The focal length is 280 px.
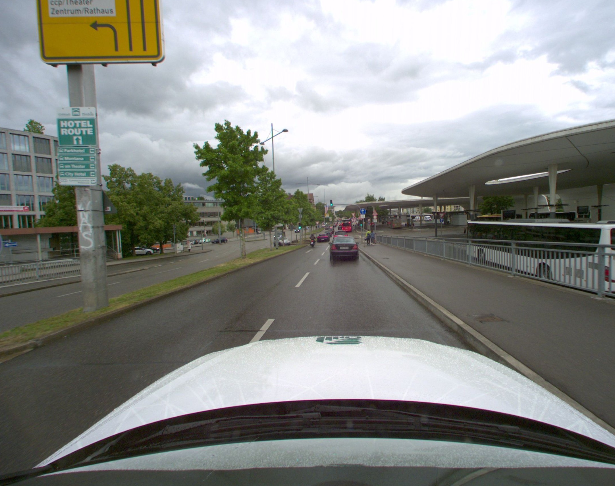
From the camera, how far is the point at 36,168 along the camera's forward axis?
188 ft

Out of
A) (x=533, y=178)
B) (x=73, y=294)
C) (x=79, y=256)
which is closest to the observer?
(x=79, y=256)

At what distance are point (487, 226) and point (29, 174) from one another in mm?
75089

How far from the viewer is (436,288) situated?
6347mm

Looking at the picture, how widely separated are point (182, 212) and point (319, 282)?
129 feet

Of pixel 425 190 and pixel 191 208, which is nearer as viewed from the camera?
pixel 425 190

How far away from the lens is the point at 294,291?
7.51m

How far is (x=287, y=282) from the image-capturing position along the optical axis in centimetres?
879

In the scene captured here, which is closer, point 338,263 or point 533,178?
point 338,263

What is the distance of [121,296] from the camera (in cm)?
794

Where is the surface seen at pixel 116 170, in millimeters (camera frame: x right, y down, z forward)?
(-22679, -8609, 35340)

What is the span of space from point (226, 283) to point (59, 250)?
107ft

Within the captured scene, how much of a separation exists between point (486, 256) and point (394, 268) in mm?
3149

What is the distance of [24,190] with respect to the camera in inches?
2216

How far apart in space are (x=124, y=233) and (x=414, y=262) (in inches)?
1385

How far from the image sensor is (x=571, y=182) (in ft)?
93.5

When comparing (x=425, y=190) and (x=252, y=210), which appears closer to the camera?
(x=252, y=210)

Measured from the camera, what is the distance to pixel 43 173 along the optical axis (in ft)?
190

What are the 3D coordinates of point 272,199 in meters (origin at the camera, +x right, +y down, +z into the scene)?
(-3.15, -4.13, 26.75)

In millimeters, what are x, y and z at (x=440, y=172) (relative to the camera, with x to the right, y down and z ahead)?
(12827, -6620, 24957)

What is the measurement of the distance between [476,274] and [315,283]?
478cm

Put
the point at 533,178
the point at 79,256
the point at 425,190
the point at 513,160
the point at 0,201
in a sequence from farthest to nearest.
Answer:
the point at 0,201 → the point at 425,190 → the point at 533,178 → the point at 513,160 → the point at 79,256

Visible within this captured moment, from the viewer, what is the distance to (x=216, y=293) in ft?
24.7
